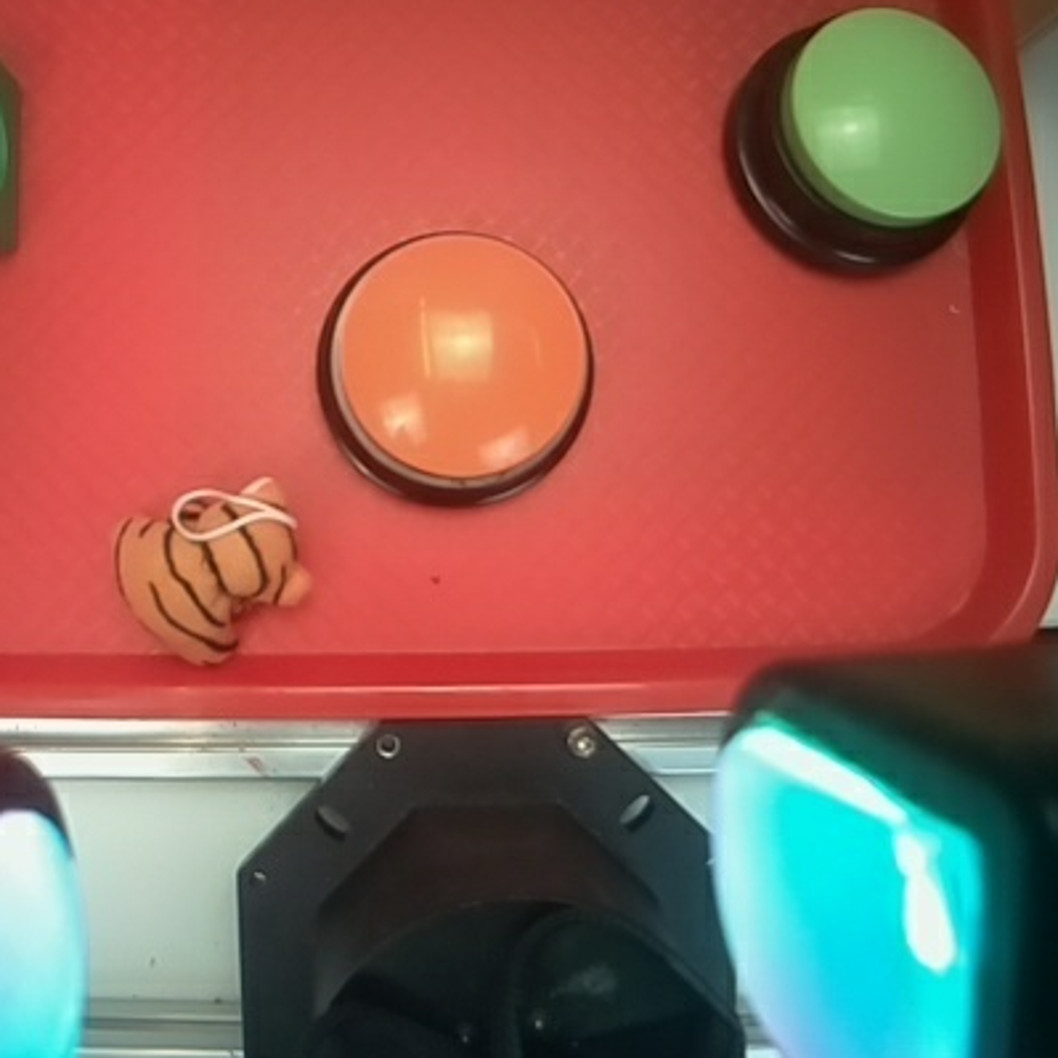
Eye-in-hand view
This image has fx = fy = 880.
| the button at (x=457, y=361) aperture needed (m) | 0.080 |
